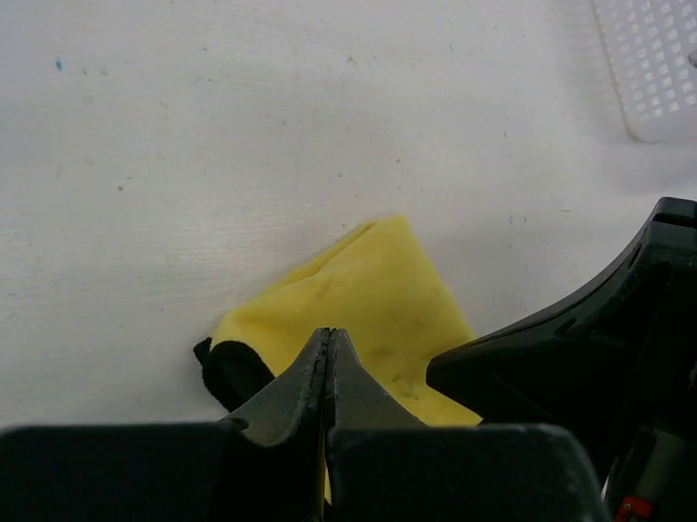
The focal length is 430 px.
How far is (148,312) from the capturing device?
0.671ft

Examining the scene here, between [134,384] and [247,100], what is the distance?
6.29 inches

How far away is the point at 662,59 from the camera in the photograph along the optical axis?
1.116 feet

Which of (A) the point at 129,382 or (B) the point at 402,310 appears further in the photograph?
(B) the point at 402,310

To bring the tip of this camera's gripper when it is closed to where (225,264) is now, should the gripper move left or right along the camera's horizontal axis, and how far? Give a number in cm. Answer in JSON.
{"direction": "left", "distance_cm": 6.0}

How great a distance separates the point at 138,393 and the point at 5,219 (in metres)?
0.097

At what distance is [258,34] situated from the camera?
24.4cm

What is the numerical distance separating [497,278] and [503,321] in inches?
1.20

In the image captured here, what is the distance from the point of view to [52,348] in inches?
7.34

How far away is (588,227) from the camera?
35.2 centimetres

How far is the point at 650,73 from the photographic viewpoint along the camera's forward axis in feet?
1.156

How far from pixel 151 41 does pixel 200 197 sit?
3.32 inches

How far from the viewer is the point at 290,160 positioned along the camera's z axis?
24.4 centimetres

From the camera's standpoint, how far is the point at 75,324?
0.191 meters

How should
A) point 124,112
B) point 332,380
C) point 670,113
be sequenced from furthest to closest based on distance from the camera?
1. point 670,113
2. point 124,112
3. point 332,380

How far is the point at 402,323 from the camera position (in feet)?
0.777

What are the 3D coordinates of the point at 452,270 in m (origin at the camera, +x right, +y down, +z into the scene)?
(0.065, 0.004, 0.286)

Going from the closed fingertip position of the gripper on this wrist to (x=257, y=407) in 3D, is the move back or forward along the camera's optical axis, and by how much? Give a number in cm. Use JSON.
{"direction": "back", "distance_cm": 6.6}

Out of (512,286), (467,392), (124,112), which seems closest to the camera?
(467,392)

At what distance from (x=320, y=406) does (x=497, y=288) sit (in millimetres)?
243

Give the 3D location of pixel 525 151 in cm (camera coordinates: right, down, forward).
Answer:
(13.2, -8.8, 32.9)

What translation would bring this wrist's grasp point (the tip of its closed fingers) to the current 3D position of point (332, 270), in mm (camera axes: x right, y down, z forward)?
(-4, -21, 74)

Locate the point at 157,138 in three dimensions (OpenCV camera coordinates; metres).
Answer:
(-0.101, -0.064, 0.214)

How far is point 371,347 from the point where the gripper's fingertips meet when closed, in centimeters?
8.9

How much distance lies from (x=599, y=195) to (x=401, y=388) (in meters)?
0.256

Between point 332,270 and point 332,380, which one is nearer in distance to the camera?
point 332,380

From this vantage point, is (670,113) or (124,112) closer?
(124,112)
